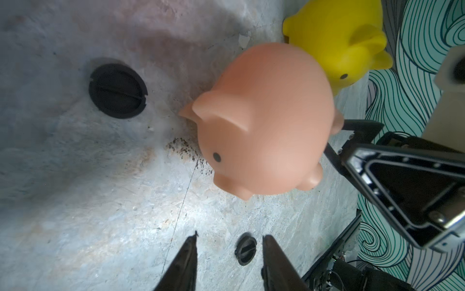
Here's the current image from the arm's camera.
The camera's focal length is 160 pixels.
[request] vertical offset, wrist-cam image, gripper line to the peach-pink pig
I need it in mm.
[reply] 59 up
[request] How far away along the pointing direction is the peach-pink pig from the gripper fingertips, in mm? Leave out the unit.
[reply] 28
[request] Should the jaws be shifted right to match up with the peach-pink pig?
[reply] yes
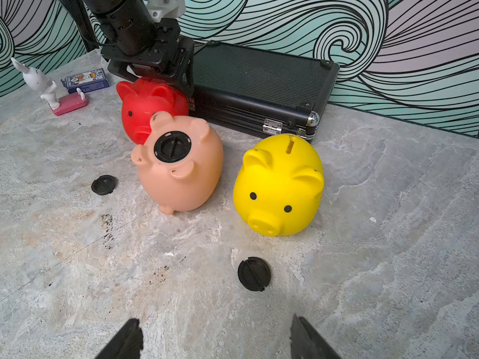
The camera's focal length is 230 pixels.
[request] vertical offset, wrist-cam image, gripper line to the black plug
I need it in mm.
[reply] 21 up
[request] How far away along the pointing direction is the black plug from the gripper fingertips, in mm? Leave out the unit.
[reply] 203
[request] Should the jaws be shifted right to match up with the black plug?
[reply] no
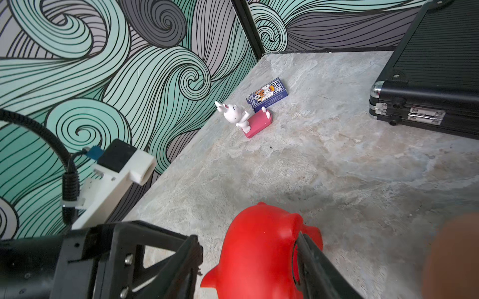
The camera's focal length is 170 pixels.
[request] vertical offset, wrist-cam image, gripper line to the red piggy bank seen at [259, 254]
I need it in mm.
[reply] 59 down
[request] How far away along the pointing direction is the black case seen at [428, 77] from the gripper fingertips, in mm? Leave out the unit.
[reply] 164
[request] Should the jaws be shifted right to match up with the red piggy bank seen at [259, 254]?
[reply] yes
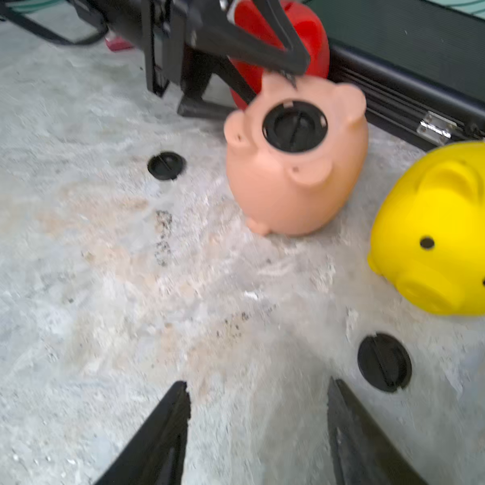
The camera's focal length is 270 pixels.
[request] How far away along the pointing direction is the loose black plug from the gripper fingertips, in mm? Leave out the unit.
[reply] 73
[request] Should the jaws be shifted right to match up with the loose black plug?
[reply] yes
